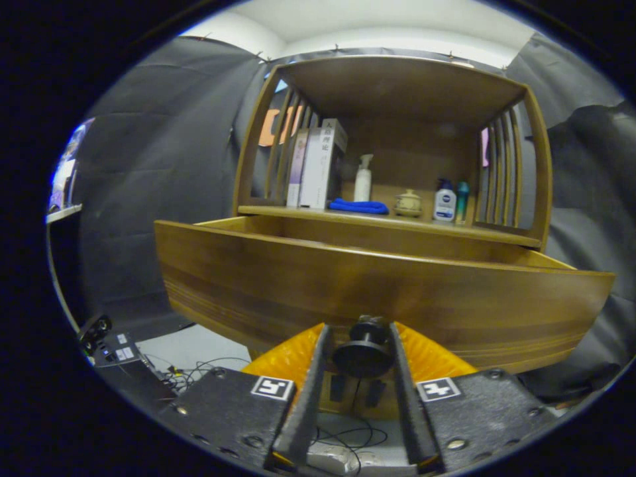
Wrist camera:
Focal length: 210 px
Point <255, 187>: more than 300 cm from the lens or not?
no
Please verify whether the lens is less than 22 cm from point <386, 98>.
no
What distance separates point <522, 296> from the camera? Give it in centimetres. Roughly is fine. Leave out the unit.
11
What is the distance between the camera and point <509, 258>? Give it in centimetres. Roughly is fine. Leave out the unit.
26
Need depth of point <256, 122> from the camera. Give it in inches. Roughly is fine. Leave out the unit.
14
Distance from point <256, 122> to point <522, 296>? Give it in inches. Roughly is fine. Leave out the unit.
20
